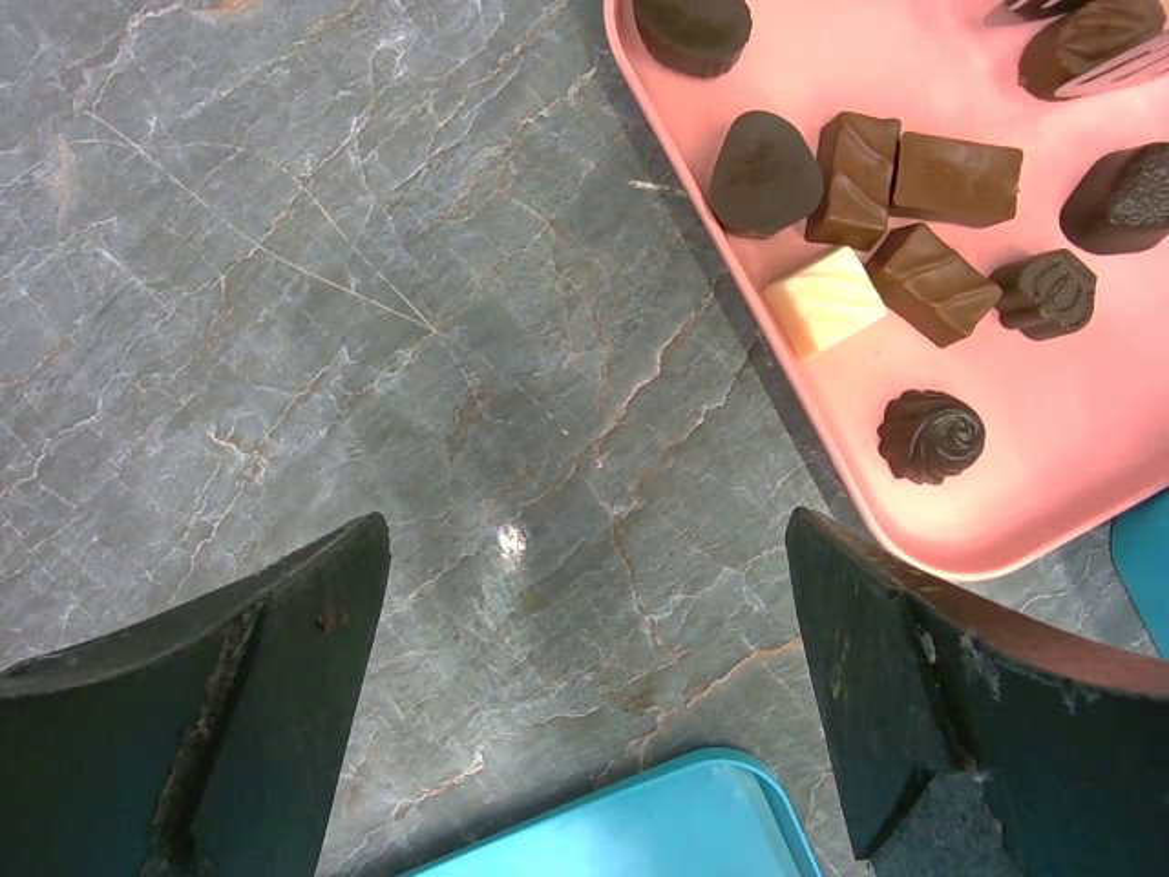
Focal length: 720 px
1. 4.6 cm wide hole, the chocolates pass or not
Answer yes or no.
Yes
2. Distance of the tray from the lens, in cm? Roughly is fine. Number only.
22
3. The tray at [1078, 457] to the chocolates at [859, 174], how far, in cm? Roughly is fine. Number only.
11
